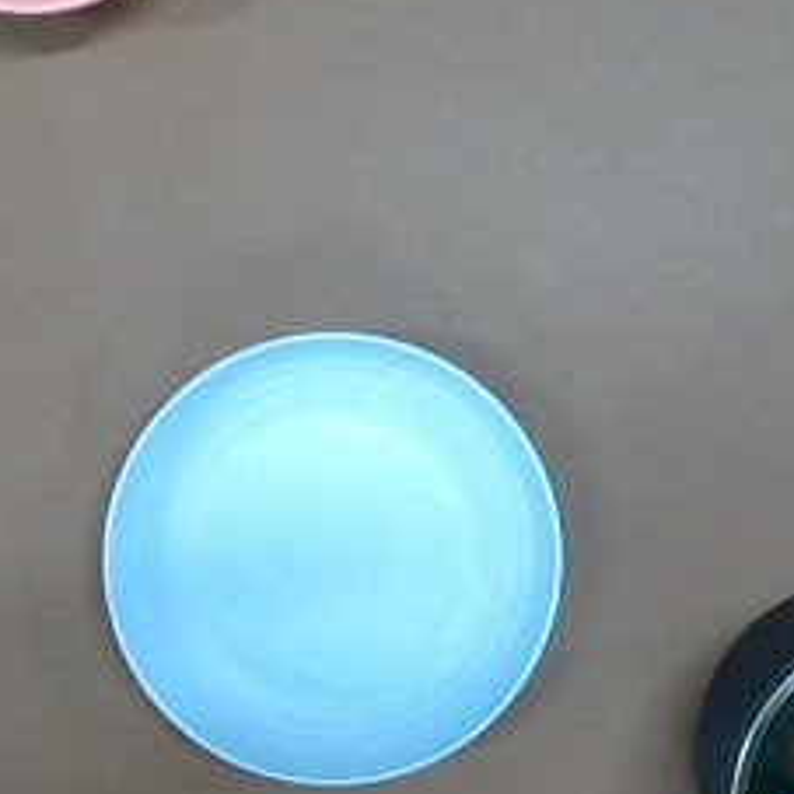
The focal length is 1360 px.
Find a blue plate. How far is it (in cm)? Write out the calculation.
Position in the image: (334, 540)
Edge pixels: (106, 559), (561, 559)
Size in pixels = 561 − 106 = 455 px
Actual size ≈ 19.9 cm
Depth = focal length × actual size ÷ size in pixels = 1360 × 19.9 ÷ 455 = 59.5 cm
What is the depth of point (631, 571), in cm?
61.1
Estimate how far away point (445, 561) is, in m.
0.61
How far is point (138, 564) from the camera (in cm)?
59.2
